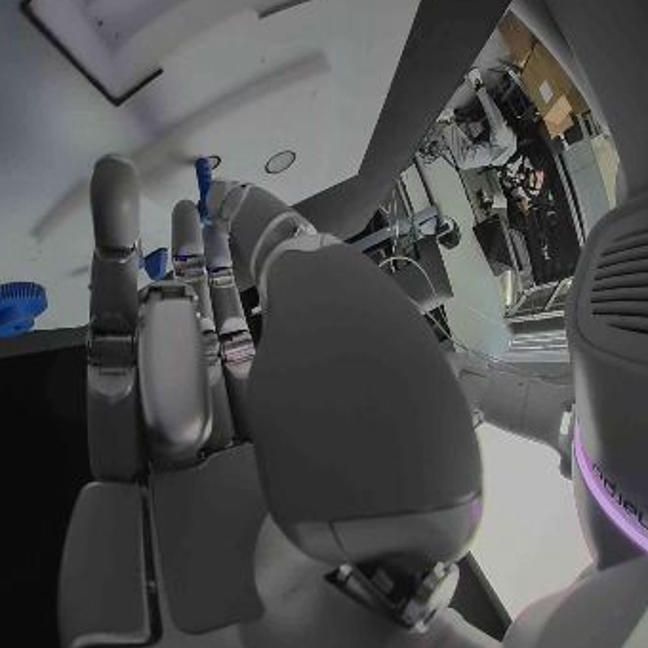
Going straight from the spot at pixel (286, 81) to the small blue peg at (204, 178) covers 56 millimeters.
The picture puts the spot at pixel (67, 193) at a depth of 77 millimeters.
The Euclidean distance from the spot at pixel (77, 273) to the spot at pixel (79, 153) measures 128 millimeters.
From the lens, the small blue peg at (204, 178) is about 111 millimeters away.
The depth at the spot at pixel (79, 153) is 65 millimeters.
The segment joining the spot at pixel (182, 94) and the spot at pixel (67, 193) has a length of 74 millimeters.
The distance of the spot at pixel (277, 37) from the spot at pixel (465, 323) is about 3336 millimeters.
